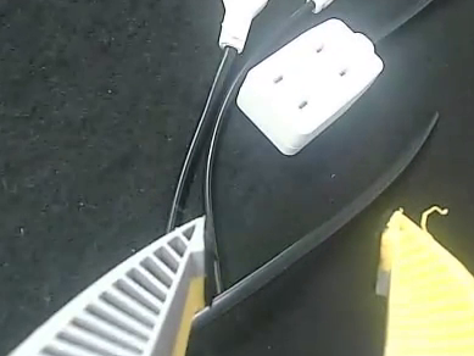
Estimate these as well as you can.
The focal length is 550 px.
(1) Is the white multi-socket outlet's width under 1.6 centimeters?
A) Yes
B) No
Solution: B) No
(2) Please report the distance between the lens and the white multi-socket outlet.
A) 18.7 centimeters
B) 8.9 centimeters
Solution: A) 18.7 centimeters
